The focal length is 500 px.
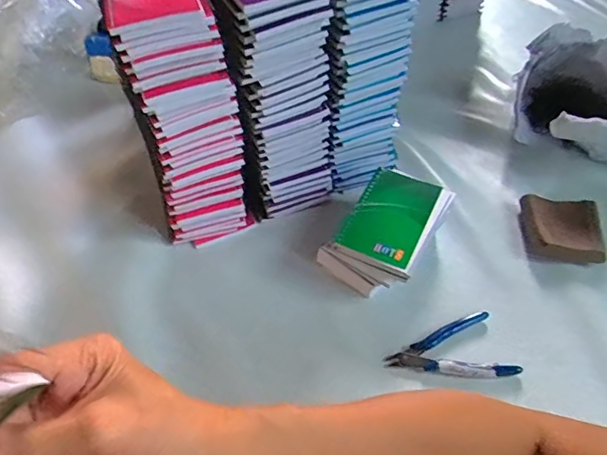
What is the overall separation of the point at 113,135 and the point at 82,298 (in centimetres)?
26.4

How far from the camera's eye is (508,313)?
54.8 centimetres

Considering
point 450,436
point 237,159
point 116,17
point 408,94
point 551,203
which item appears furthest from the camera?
point 408,94

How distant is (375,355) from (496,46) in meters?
0.662

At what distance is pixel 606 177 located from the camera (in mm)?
693

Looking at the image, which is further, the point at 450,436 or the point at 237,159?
the point at 237,159

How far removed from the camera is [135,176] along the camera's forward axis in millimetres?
674

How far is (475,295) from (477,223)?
110 mm

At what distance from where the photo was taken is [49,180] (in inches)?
26.41

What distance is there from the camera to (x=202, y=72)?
0.464 metres

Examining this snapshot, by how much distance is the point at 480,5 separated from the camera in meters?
0.994

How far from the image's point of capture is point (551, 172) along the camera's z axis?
27.85 inches

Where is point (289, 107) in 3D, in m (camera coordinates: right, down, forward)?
(-0.016, -0.130, 0.536)

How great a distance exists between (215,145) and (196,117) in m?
0.040

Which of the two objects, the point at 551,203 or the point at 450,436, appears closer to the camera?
the point at 450,436

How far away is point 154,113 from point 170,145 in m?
0.043

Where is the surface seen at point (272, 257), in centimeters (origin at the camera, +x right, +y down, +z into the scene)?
(-3.9, 3.7, 60.9)

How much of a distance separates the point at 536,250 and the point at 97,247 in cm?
52.9

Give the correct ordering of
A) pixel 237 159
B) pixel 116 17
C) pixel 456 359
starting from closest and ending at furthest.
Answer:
pixel 116 17 < pixel 456 359 < pixel 237 159

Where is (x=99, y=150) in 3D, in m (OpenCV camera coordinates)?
(-0.289, -0.109, 0.694)

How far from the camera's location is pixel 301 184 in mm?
630

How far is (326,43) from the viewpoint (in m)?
0.507

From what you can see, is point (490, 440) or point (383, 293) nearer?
point (490, 440)
